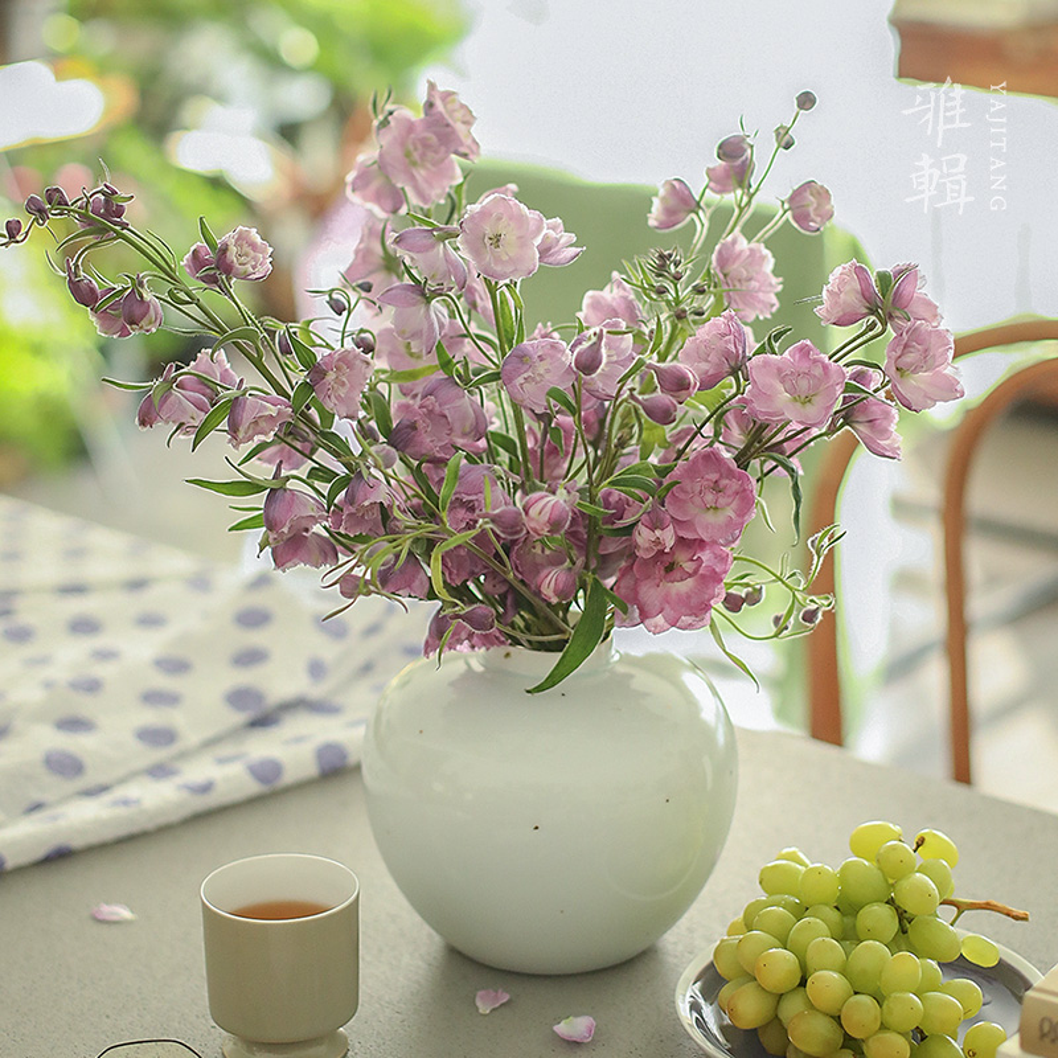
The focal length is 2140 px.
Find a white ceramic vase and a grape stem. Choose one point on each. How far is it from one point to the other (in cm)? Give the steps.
White ceramic vase: pixel (550, 800), depth ≈ 111.6 cm
Grape stem: pixel (984, 907), depth ≈ 109.0 cm
Offset in the image plane ≈ 22.6 cm
Depth offset = 111.6 - 109.0 = 2.6 cm
Total distance = sqrt(offset in the image plane^2 + depth offset^2) = sqrt(22.6^2 + 2.6^2) = 22.7 cm
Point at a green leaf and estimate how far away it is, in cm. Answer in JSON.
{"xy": [579, 638], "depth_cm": 107.3}
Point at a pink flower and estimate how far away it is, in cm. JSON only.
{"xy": [673, 586], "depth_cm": 107.1}
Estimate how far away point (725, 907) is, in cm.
127.4
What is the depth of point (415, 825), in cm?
115.1
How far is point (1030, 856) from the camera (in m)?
1.334
